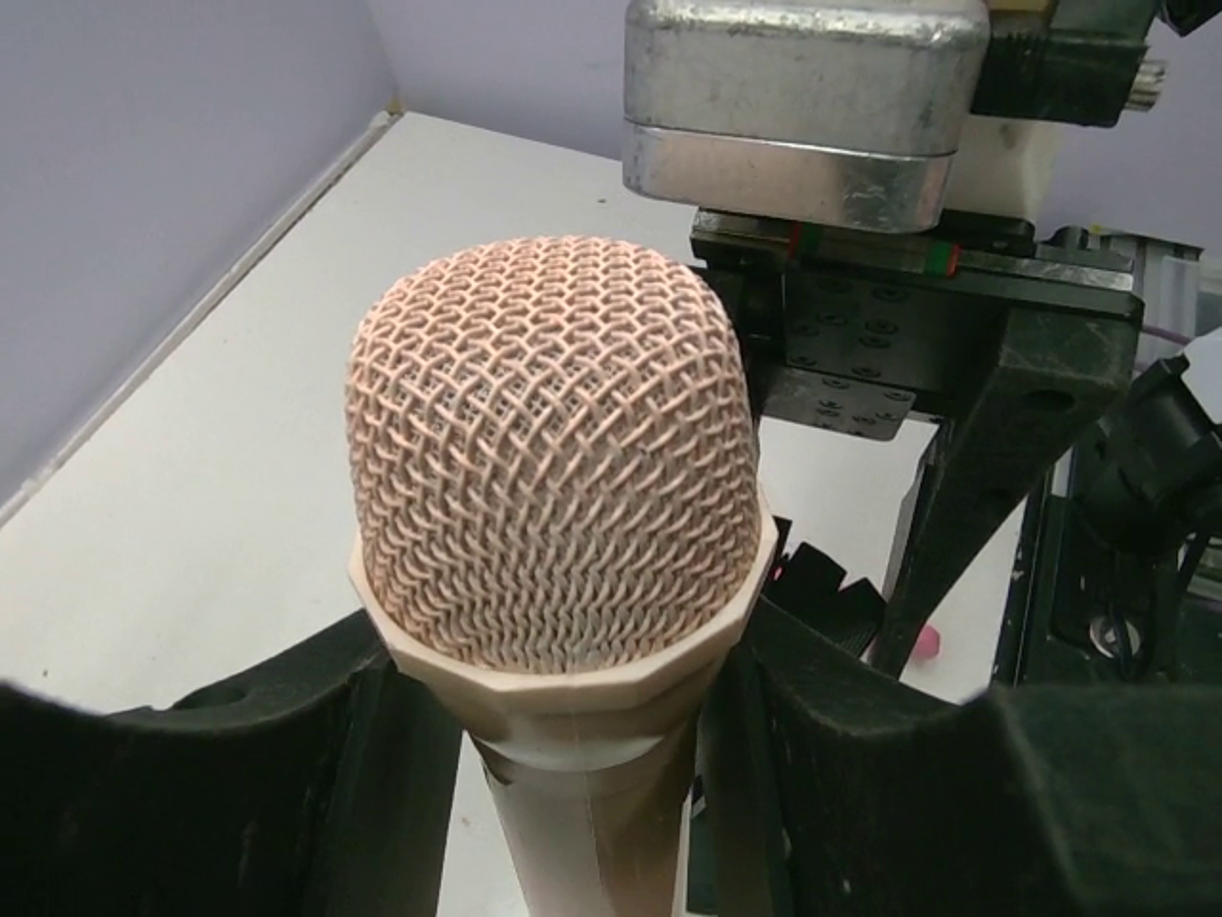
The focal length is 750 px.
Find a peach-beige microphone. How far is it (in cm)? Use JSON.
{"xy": [566, 539], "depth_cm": 7.3}
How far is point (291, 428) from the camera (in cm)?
60.7
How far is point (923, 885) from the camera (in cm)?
4.5
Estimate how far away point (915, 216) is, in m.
0.095
